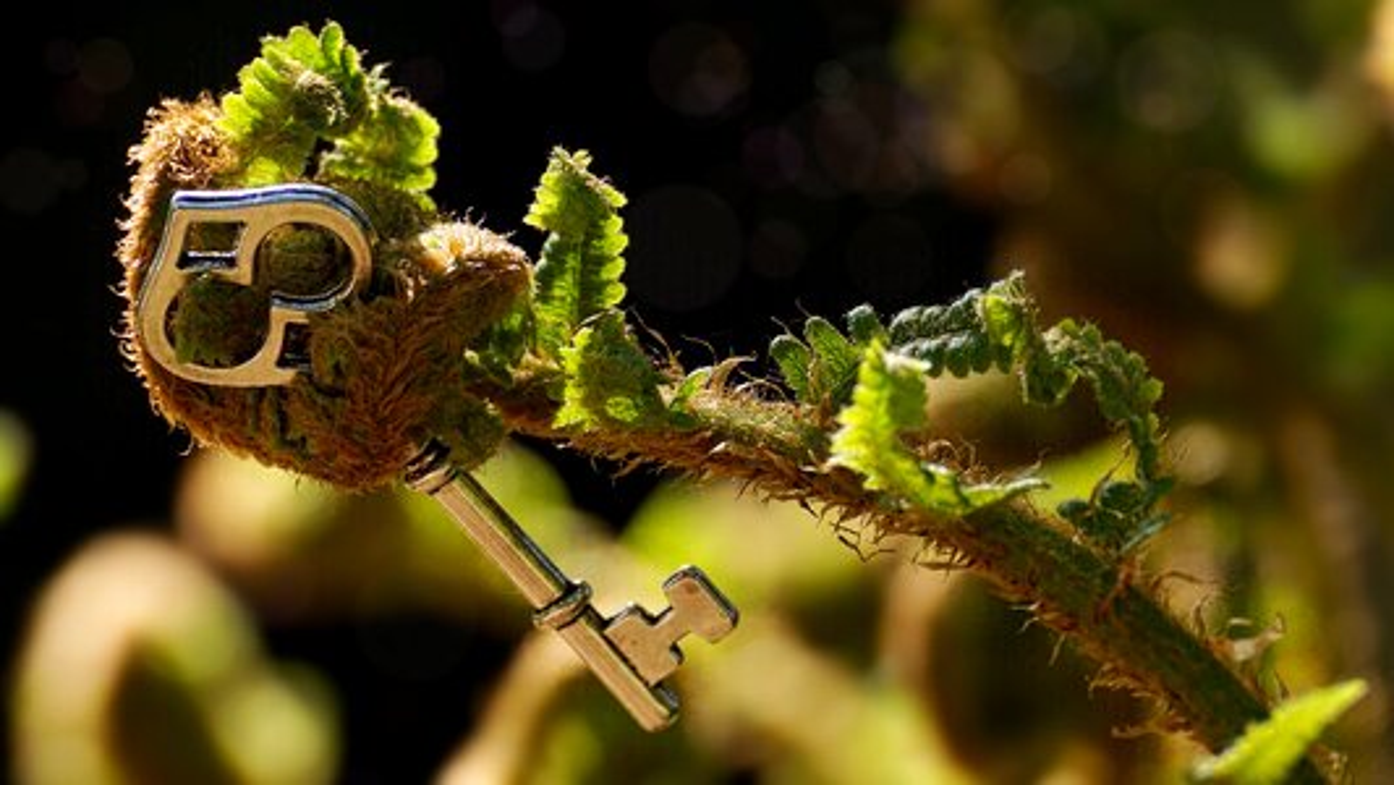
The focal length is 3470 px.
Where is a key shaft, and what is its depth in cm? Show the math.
Position in the image: (542, 584)
Edge pixels: (422, 453), (668, 723)
Span in the image = sqrt((668 - 422)^2 + (723 - 453)^2) = 365 px
Real span: about 3.1 cm
Depth = focal length * real span / span in the image = 3470 * 3.1 / 365 = 29.5 cm
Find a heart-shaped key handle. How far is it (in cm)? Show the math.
Position in the image: (241, 270)
Edge pixels: (142, 344), (349, 200)
Span in the image = sqrt((349 - 142)^2 + (344 - 200)^2) = 252 px
Real span: about 1.9 cm
Depth = focal length * real span / span in the image = 3470 * 1.9 / 252 = 26.2 cm
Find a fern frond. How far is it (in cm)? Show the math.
Position in the image: (576, 247)
Edge pixels: (558, 354), (581, 153)
Span in the image = sqrt((581 - 558)^2 + (354 - 153)^2) = 202 px
Real span: about 1.6 cm
Depth = focal length * real span / span in the image = 3470 * 1.6 / 202 = 27.5 cm
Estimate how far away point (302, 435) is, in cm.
27.5
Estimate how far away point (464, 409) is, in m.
0.28
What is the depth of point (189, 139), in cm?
27.8
